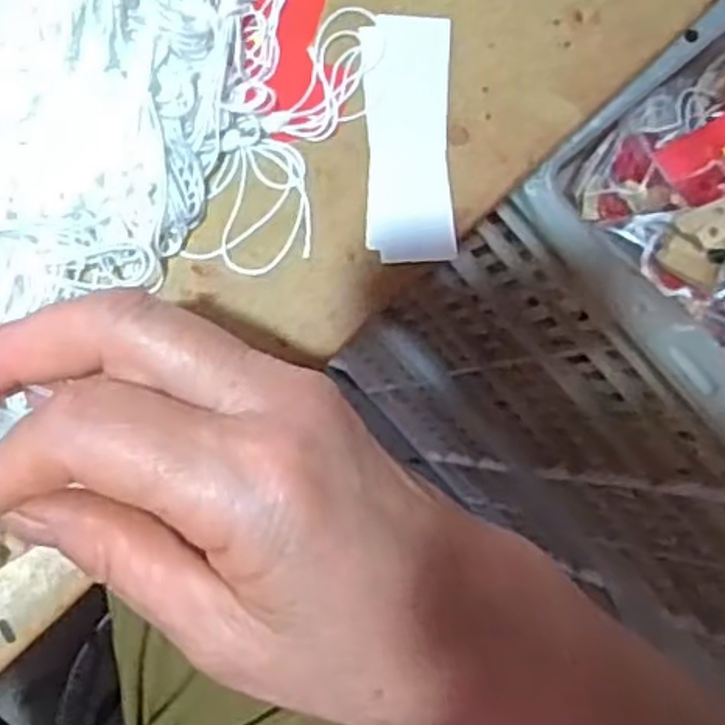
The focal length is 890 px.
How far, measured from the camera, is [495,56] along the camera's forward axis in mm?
330

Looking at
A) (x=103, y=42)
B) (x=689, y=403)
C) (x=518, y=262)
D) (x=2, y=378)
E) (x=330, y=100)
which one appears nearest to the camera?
(x=2, y=378)

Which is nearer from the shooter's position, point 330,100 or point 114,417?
point 114,417

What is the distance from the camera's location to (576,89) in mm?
334

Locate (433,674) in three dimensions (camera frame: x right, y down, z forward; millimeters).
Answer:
(13, 65, 207)

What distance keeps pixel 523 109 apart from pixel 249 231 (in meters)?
0.11

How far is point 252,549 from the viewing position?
7.25 inches

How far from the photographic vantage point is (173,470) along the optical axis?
181 mm

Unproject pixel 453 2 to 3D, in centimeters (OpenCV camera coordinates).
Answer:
(3.4, -13.6, 33.0)

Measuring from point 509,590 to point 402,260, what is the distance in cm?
12.6

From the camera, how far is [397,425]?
1084 mm

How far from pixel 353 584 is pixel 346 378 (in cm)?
91.5

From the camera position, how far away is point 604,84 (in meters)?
0.34

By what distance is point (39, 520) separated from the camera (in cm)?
20.5

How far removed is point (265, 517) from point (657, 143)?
41.5 cm

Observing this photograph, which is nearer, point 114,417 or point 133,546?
point 114,417

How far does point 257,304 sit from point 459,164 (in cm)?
8.9

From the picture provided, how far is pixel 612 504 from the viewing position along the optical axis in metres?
0.68

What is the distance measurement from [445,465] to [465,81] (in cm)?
75.0

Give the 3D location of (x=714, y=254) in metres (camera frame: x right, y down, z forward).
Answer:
(0.182, -0.060, 0.503)

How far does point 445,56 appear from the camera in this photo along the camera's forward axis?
326 millimetres

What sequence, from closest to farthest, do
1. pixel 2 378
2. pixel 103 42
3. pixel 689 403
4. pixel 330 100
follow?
pixel 2 378 < pixel 103 42 < pixel 330 100 < pixel 689 403

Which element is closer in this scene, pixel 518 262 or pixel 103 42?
pixel 103 42
